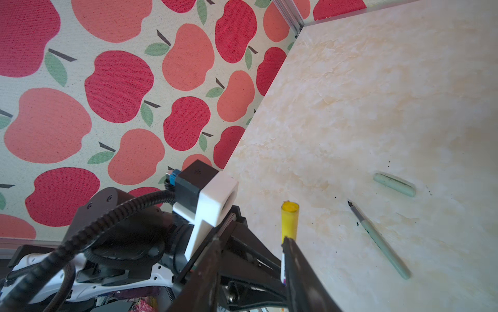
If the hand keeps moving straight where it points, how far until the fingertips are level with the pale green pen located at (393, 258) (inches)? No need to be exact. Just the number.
4

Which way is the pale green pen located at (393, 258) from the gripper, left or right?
right

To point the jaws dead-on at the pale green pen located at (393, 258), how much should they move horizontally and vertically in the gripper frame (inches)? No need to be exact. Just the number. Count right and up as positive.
[8, -7]

